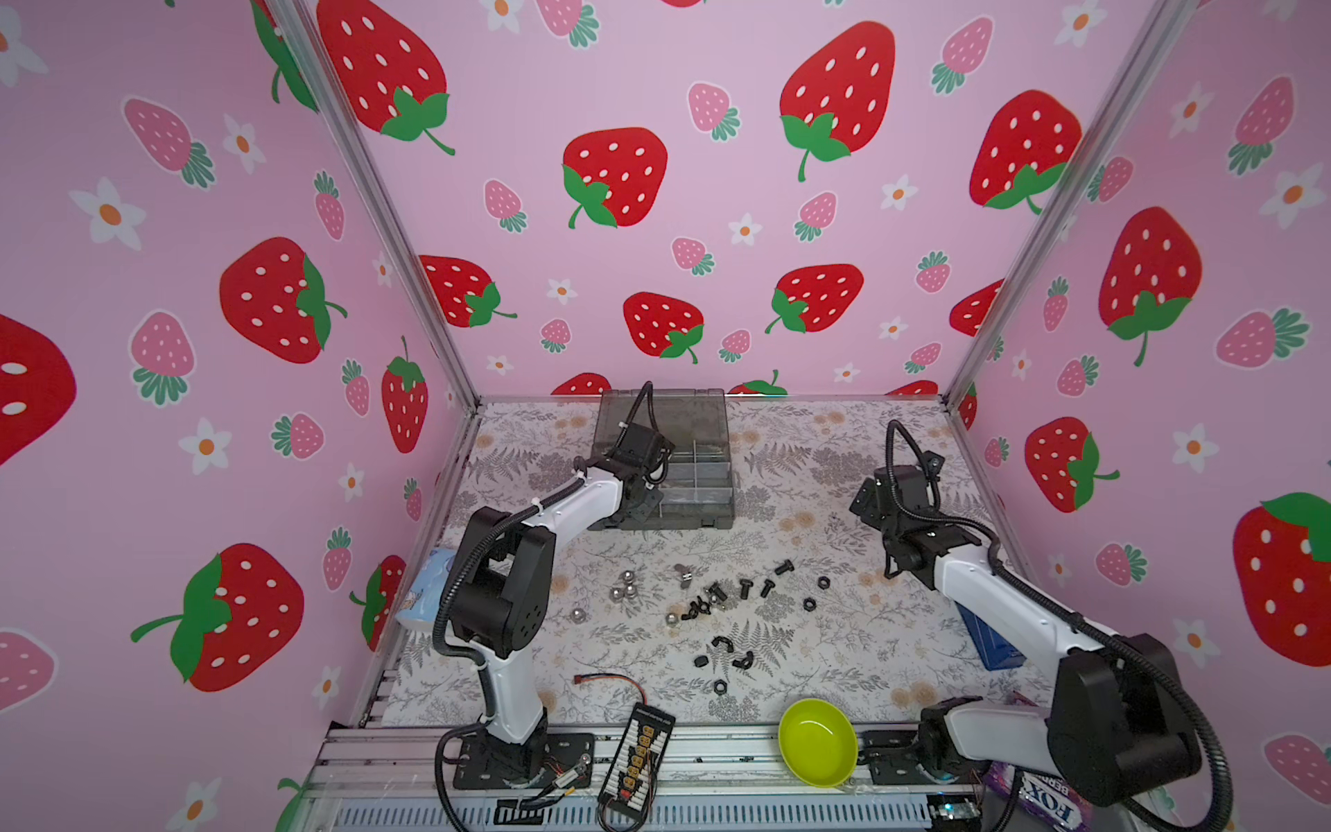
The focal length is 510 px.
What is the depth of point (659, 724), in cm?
77.4
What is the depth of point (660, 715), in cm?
78.6
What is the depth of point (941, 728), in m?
0.661
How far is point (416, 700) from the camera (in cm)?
81.2
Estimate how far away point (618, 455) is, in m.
0.774
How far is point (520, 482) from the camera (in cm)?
108.2
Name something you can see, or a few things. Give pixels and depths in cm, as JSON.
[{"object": "red black wire", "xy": [577, 679], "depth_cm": 83.2}, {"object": "black battery charger board", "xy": [639, 755], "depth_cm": 73.7}, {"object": "lime green bowl", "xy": [818, 742], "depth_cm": 76.6}]
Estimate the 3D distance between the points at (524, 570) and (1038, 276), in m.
1.072
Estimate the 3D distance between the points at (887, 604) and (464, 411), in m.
1.046
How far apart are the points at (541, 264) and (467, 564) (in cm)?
74.3
